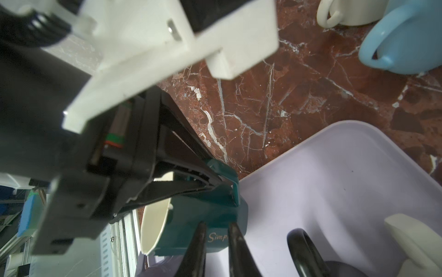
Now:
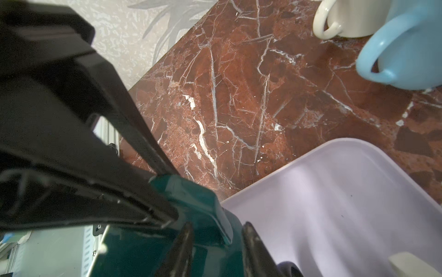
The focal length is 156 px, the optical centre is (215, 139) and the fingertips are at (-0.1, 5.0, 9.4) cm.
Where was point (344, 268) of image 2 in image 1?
[346, 232]
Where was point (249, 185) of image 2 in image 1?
[258, 168]
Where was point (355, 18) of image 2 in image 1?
[356, 7]
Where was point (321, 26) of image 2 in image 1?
[324, 15]
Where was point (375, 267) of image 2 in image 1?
[374, 229]
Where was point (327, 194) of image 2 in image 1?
[331, 171]
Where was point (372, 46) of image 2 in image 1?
[374, 35]
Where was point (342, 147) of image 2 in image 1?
[344, 129]
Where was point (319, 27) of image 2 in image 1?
[323, 16]
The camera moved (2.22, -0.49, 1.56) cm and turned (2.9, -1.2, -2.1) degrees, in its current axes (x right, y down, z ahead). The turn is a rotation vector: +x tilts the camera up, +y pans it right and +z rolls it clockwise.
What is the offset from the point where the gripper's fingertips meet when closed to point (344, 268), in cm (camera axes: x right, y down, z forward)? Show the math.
Match in image 1: (346, 232)
Lens distortion: small
Corrected for the turn = (346, 232) rotated by (-2.9, 1.2, 2.1) degrees = (352, 250)
Shift in y = 250 - 268 = -18 px
Pixels from centre = 250 - 139 = 111 px
Depth = (focal length × move down - pixels from centre × move ahead) / shift = (156 × (-0.49) - 111 × 1.56) / (-18) = (-76.44 - 173.16) / (-18) = -249.6 / (-18) = 13.9 cm
Right of the camera ≈ 11.6 cm
Down from the camera ≈ 10.8 cm
From the fingertips = (right, down, depth) - fingertips = (11.6, 10.8, 13.9) - (-0.1, 5.0, 9.4) = (11.7, 5.8, 4.5) cm
Is that point where the fingertips would close? no
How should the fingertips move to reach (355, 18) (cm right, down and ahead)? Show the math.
Match in image 1: (356, 7)
Lens distortion: small
Corrected for the turn = (356, 7) rotated by (-2.9, 1.2, 2.1) degrees = (361, 23)
Shift in x = 361 - 355 = 6 px, too small to triangulate
Depth ≈ 18.6 cm
Right of the camera ≈ 16.8 cm
Down from the camera ≈ -13.5 cm
From the fingertips = (right, down, depth) - fingertips = (16.8, -13.5, 18.6) - (-0.1, 5.0, 9.4) = (16.9, -18.5, 9.2) cm
Is that point where the fingertips would close? no
